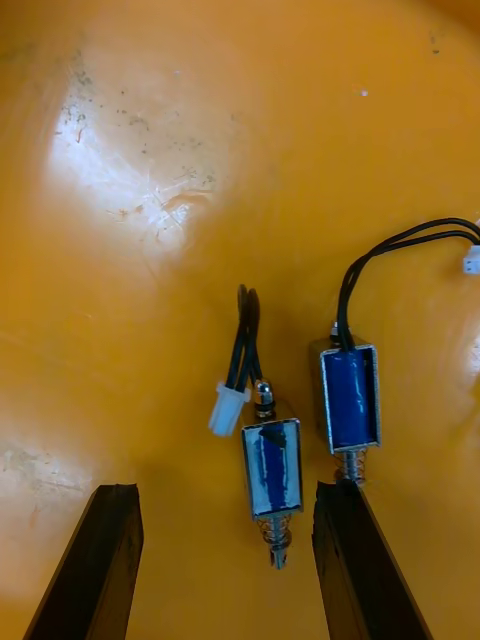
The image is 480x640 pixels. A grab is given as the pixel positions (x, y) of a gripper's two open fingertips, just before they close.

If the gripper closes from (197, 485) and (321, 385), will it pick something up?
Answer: No

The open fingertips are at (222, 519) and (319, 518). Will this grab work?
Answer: Yes

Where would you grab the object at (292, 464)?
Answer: [[209, 500], [334, 483]]

